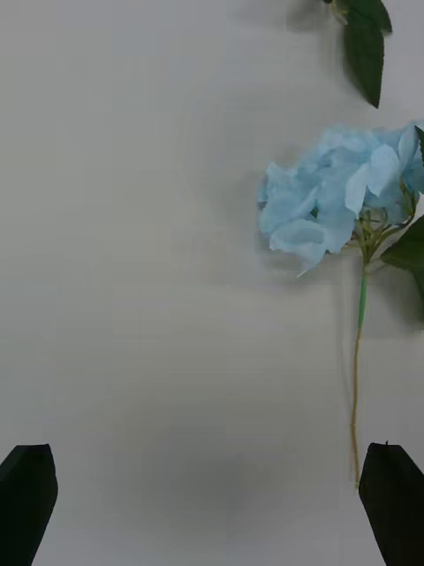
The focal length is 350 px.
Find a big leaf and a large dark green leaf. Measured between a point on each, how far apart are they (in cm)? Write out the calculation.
Big leaf: pixel (410, 252), depth ≈ 28.5 cm
Large dark green leaf: pixel (364, 46), depth ≈ 28.2 cm
Gap across the image ≈ 17.4 cm
Depth gap = 28.5 - 28.2 = 0.3 cm
Distance = sqrt(gap across the image^2 + depth gap^2) = sqrt(17.4^2 + 0.3^2) = 17.4 cm
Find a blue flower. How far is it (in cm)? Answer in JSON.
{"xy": [317, 205], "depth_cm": 22.8}
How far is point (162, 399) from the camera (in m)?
0.271
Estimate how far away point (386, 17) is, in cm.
29.0
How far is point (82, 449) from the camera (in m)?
0.259
